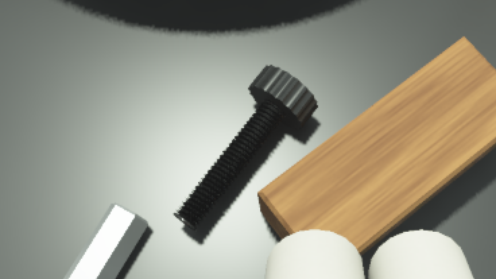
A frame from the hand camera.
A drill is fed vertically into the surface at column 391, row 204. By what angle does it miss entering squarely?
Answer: ~0°
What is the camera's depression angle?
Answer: ~72°
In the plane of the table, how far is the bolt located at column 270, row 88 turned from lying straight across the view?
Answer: ~53°
